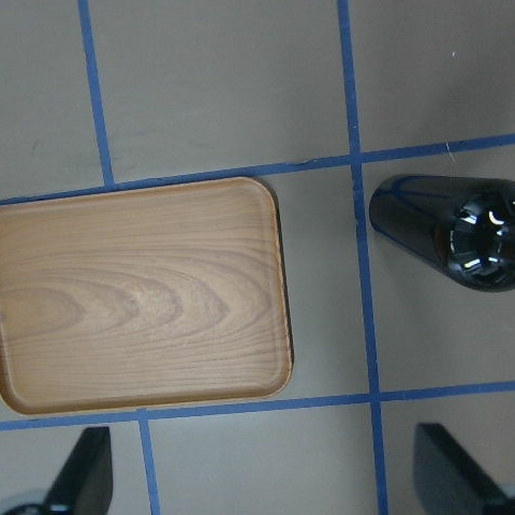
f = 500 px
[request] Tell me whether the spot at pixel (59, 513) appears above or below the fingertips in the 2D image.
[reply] In the 2D image, the spot at pixel (59, 513) is below the fingertips.
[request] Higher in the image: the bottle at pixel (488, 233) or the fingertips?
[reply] The bottle at pixel (488, 233) is higher in the image.
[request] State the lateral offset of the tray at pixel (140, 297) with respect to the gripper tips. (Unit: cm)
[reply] 9.6 centimetres left, more or less.
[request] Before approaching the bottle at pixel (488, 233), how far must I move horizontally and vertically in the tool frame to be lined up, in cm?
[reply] Go 14.8 centimetres right and 5.8 centimetres up.
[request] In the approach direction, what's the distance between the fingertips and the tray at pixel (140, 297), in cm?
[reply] 34.9 centimetres along the approach axis.
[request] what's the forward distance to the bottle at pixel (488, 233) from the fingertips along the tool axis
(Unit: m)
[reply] The bottle at pixel (488, 233): 0.142 metres.
